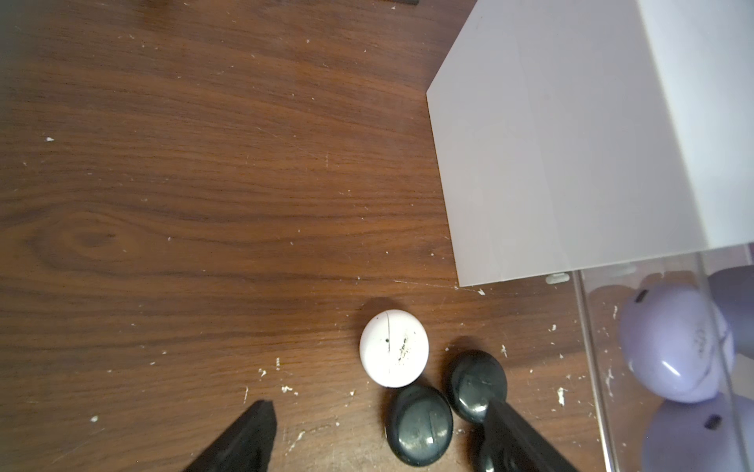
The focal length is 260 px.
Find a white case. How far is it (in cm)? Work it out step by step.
Location: (393, 347)
Edge pixels: (359, 348), (429, 348)
Size in pixels = 429 - 359 = 70 px
Physical size: about 4.9 cm
Distance from the camera = focal length * physical size / size in pixels = 260 * 4.9 / 70 = 18.2 cm
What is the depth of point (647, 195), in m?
0.097
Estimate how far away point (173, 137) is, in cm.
18.0
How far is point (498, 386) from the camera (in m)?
0.194
